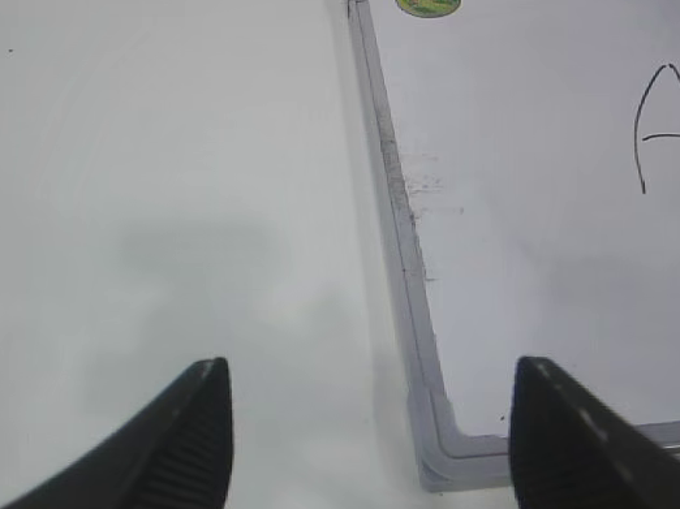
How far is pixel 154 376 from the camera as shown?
1.114 feet

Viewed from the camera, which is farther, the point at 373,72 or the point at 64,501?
the point at 373,72

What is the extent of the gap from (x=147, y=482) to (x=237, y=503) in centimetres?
23.9

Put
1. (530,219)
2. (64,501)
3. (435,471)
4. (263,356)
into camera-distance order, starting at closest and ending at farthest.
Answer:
(64,501) < (435,471) < (263,356) < (530,219)

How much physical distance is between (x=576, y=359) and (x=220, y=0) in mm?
409

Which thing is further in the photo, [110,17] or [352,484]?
[110,17]

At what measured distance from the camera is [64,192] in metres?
0.42

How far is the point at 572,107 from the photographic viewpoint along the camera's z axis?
0.45 m

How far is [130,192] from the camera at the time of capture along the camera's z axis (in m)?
0.42

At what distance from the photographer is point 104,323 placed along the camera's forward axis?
35.9 centimetres

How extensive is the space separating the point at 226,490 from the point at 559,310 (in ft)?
0.90

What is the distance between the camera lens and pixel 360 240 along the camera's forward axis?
391 millimetres

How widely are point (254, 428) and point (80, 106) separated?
0.28 metres

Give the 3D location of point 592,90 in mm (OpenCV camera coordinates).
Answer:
(184, -120, 461)

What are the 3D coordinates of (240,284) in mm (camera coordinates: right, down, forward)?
(-57, 17, 373)

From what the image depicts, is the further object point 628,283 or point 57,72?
point 57,72

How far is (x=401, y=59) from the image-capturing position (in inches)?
19.16

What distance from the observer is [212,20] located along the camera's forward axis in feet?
1.73

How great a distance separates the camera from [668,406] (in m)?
0.32

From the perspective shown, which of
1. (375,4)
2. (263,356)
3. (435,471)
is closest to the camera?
(435,471)

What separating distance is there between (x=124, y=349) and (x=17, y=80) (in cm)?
25.7

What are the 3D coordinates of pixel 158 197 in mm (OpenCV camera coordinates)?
(-116, -37, 413)

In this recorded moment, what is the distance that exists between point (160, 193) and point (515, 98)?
25.6cm
